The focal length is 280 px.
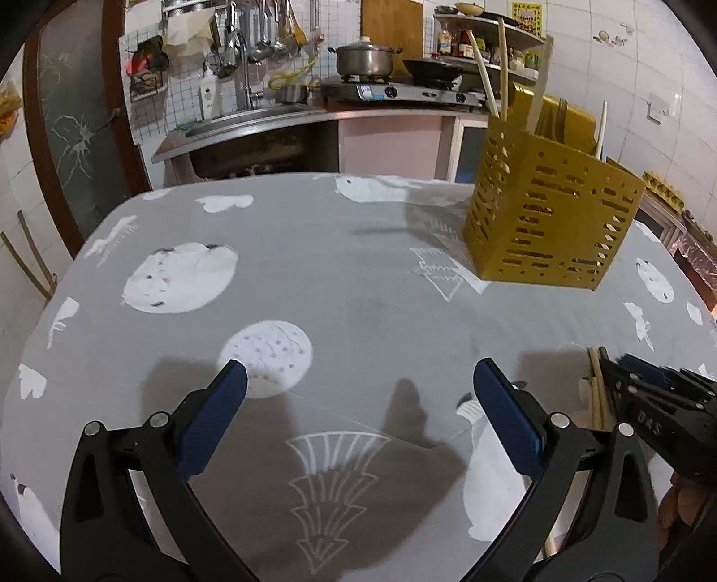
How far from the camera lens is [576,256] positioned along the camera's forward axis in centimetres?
19.2

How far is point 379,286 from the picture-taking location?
8.18 inches

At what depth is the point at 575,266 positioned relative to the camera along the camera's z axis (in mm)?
198

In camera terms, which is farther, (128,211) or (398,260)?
(128,211)

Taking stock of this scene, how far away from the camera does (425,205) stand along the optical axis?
29.4 centimetres

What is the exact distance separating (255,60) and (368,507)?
4.520ft

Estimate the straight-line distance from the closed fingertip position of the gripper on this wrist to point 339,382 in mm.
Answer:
32

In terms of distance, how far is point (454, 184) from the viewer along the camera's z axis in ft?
1.09

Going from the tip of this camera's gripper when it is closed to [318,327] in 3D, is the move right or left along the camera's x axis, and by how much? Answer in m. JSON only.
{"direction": "left", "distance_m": 0.026}

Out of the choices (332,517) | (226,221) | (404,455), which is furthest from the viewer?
(226,221)

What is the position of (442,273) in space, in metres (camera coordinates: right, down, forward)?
(0.069, -0.009, 0.220)

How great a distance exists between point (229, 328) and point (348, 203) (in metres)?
0.18

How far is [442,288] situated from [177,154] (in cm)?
80.0

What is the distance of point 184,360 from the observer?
152 millimetres

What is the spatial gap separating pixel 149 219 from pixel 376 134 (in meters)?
0.90

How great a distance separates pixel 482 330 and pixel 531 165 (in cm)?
12.1

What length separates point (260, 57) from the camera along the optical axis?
83.4cm

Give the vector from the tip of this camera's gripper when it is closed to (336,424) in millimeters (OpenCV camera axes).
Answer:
(-12, 39, 3)

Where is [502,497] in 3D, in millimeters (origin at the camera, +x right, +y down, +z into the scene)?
(76, 112, 98)

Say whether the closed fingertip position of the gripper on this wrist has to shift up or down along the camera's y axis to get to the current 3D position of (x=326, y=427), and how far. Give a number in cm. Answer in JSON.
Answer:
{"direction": "down", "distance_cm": 4.1}

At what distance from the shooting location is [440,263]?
0.23 m

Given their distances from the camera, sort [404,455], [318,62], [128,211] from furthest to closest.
[318,62] > [128,211] > [404,455]

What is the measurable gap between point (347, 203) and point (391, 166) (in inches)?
36.54

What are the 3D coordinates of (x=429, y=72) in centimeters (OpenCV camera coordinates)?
(34.3, -102.8, 101.4)

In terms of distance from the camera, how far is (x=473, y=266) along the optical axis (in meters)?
0.23

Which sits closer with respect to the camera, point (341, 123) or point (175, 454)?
point (175, 454)

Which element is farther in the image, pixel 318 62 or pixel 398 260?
pixel 318 62
